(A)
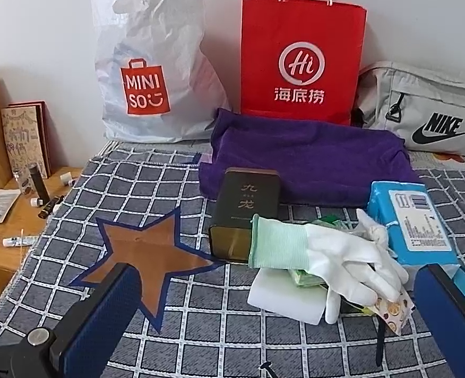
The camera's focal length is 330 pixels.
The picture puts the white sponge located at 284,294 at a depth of 33.1 centimetres.
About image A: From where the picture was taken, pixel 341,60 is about 55.5 centimetres away.
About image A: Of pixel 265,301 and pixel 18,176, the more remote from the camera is pixel 18,176.
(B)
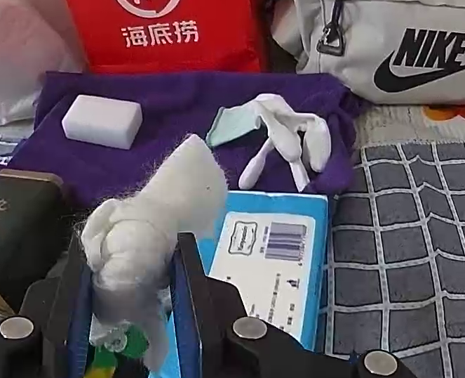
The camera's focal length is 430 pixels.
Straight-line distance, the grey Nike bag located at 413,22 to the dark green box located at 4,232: 44.7 centimetres.
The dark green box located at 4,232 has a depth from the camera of 31.1 centimetres.
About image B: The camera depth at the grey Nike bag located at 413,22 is 41.4 centimetres.
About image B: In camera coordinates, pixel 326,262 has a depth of 34.0 centimetres.
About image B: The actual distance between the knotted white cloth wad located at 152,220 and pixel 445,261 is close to 28.1 centimetres.
